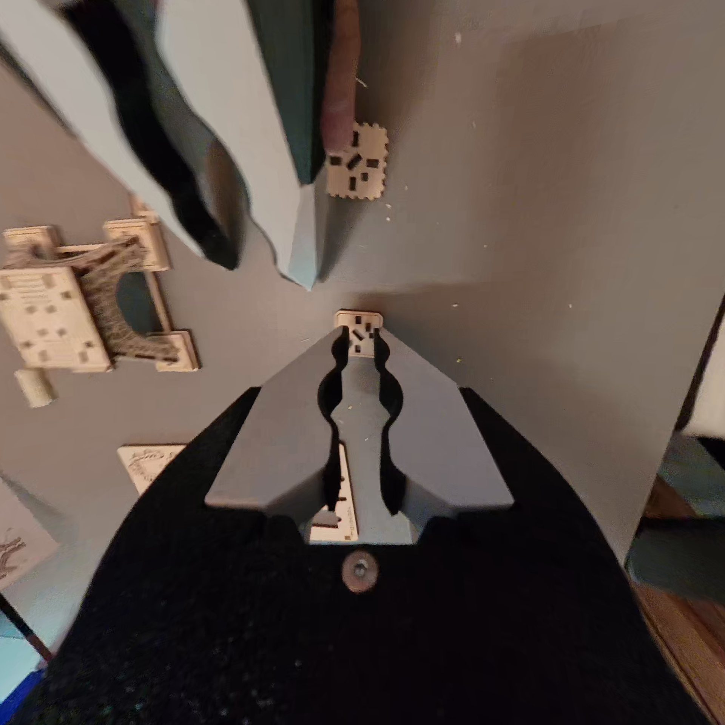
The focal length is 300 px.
Work out whether the surface at <428, 455> or the surface at <413, 298> is the more distant one.

the surface at <413, 298>

Tell me which of the surface at <325, 53> and the surface at <714, 573> sits nearer to the lens.

the surface at <325, 53>

Please tell me whether the surface at <408, 118> or the surface at <219, 321> is farther from the camera.

the surface at <219, 321>

distance from camera to the surface at <131, 32>?

8.0 cm

Say how far the surface at <408, 118> is from the surface at <325, 53>.

7.7 cm

